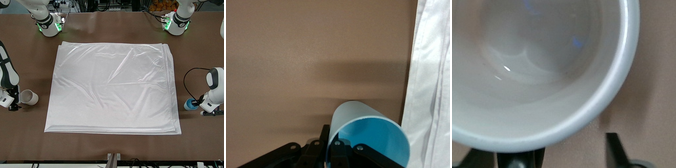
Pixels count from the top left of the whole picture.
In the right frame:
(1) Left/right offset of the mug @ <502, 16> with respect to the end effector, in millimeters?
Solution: left 32
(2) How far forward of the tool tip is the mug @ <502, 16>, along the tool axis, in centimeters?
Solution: 1.7
